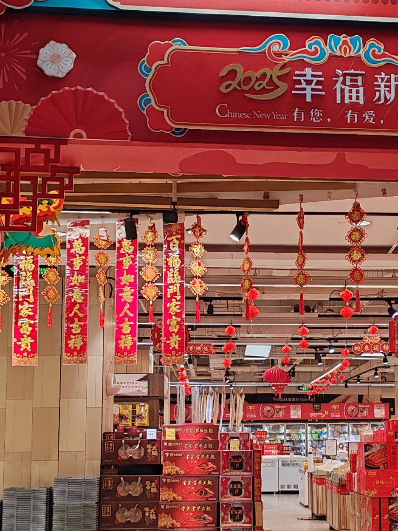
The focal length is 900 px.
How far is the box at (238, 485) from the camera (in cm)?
1034.0
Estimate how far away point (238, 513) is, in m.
10.371
